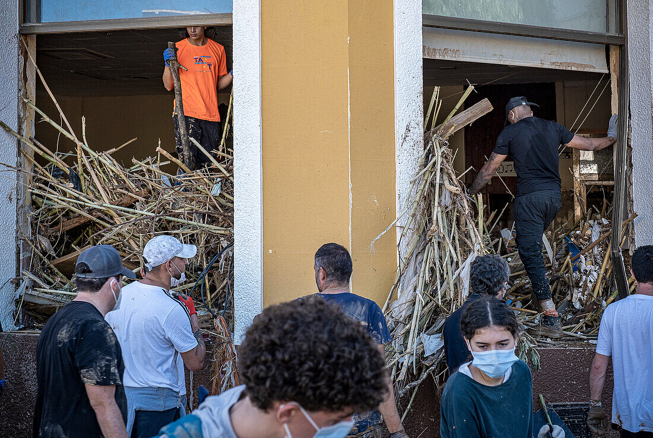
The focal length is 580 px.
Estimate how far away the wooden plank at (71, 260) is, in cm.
502.7
